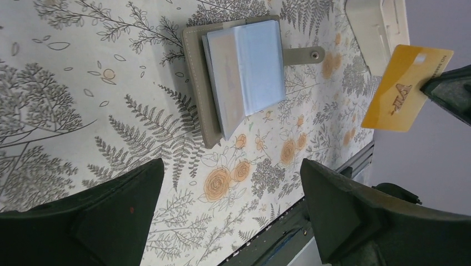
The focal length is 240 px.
Left or right of the claw is the card holder at (x=309, y=55)?
1: left 2: right
-> 2
How far do the fingertips need to slide left or right to match up with the orange-yellow card at (x=417, y=63)?
1: left: 16.7 cm 2: right: 16.7 cm
-> 2
What's the approach-axis offset to the card holder at (x=309, y=55) from the fingertips?
1: 6.2 cm 2: 18.9 cm 3: 10.9 cm
-> 2
